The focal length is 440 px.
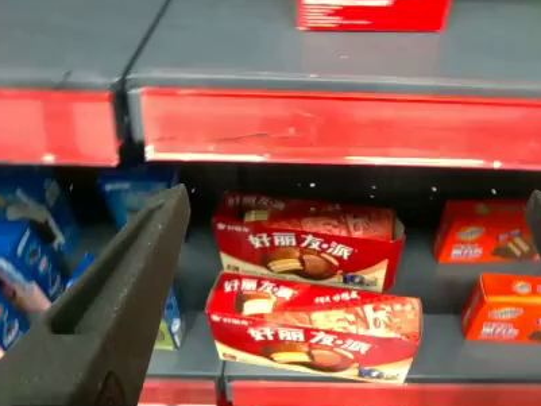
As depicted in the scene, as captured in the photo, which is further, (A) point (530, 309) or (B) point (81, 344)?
(A) point (530, 309)

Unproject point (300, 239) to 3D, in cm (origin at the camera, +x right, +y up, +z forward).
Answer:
(4.0, -4.9, 59.5)

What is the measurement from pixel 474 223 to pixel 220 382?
41.5 centimetres

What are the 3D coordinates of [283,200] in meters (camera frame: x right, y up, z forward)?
(0.019, 0.004, 0.618)

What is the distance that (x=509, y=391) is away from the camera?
54.8 cm

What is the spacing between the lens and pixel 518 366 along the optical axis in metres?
0.555

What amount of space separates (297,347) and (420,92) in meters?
0.377

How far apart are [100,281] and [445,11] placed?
272 mm

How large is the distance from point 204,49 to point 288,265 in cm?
41.0

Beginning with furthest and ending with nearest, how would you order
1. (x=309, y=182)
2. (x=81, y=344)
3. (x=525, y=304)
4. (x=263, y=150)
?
1. (x=309, y=182)
2. (x=525, y=304)
3. (x=263, y=150)
4. (x=81, y=344)

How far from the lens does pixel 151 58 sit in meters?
0.273

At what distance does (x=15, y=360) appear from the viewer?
0.244 ft

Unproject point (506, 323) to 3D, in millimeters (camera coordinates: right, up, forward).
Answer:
(314, -161, 554)

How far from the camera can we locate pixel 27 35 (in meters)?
0.298

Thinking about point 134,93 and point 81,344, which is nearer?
point 81,344

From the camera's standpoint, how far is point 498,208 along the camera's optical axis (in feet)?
2.027

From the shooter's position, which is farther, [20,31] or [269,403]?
[269,403]

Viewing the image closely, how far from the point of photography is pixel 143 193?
64.2 cm

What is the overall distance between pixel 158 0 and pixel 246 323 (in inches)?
13.37

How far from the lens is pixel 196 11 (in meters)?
0.315

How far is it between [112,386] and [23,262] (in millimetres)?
583

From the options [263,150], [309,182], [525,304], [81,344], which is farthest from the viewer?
[309,182]

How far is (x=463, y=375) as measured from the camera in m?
0.553
